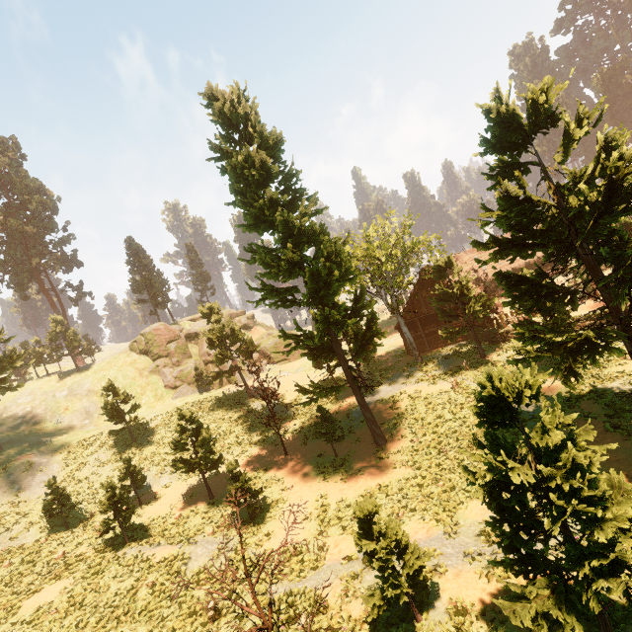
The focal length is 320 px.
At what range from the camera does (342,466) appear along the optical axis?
20.1 m

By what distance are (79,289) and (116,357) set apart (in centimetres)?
2225

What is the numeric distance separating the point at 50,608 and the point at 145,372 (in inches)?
1256

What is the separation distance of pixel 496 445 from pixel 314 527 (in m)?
12.6

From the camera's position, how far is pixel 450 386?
22.9 m

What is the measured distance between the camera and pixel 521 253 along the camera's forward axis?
12352 mm

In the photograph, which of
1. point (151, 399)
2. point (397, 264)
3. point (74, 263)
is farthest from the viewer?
point (74, 263)

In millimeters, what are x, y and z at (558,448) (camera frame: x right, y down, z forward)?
(4636, 2540, 6043)

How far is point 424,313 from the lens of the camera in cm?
3256

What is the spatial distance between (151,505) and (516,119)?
1149 inches

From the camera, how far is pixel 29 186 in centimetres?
5266

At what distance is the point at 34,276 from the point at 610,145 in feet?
232

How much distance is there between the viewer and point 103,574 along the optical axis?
48.2 ft

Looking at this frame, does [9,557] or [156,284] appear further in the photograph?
[156,284]

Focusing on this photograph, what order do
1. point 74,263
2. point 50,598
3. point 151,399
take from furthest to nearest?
point 74,263, point 151,399, point 50,598

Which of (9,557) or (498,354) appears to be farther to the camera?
(498,354)

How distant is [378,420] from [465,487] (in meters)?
9.33

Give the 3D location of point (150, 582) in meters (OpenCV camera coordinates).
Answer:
(-7.16, 11.52, 13.68)

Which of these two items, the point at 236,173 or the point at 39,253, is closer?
the point at 236,173

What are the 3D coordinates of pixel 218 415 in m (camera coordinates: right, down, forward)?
(-9.91, 10.11, 32.19)

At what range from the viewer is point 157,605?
1248 centimetres

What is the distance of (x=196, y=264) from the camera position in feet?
221

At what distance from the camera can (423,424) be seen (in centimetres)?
2039
